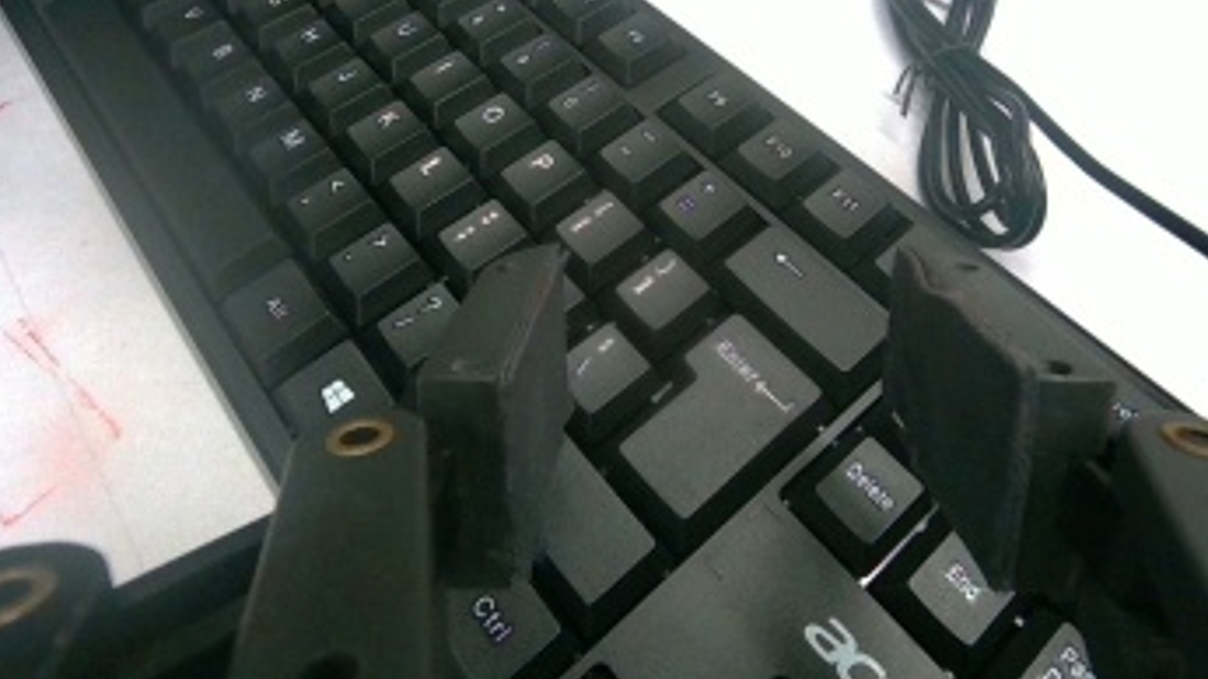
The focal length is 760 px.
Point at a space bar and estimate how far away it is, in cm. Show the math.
Location: (232, 246)
Edges: (128, 155), (189, 114)
Apparent size = sqrt((189 - 128)**2 + (155 - 114)**2) = 73 px
Physical size ~ 1.5 cm
Depth = focal length * physical size / apparent size = 760 * 1.5 / 73 = 15.6 cm
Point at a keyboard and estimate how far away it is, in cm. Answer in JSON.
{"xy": [376, 96], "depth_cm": 17.4}
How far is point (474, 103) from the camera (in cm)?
17.3
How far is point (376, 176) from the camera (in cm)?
16.1
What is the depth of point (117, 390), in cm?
15.5
